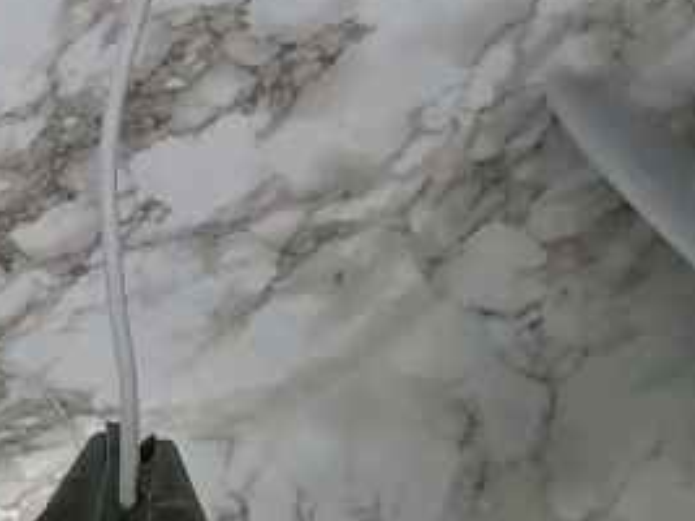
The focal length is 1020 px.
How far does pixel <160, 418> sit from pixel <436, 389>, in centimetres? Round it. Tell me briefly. They're about 12 cm apart.
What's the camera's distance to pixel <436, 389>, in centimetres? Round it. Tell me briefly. It's roughly 44 cm from the lens.
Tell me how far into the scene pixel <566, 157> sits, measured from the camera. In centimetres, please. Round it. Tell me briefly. 47 cm or so.
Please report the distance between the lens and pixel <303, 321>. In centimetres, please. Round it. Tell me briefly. It's 44 cm away.
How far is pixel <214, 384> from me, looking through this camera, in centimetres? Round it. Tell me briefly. I'd say 43 cm.
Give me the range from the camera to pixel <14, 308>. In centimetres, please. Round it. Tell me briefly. Looks like 43 cm.
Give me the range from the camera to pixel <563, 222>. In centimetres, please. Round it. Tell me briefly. 46 cm, roughly.
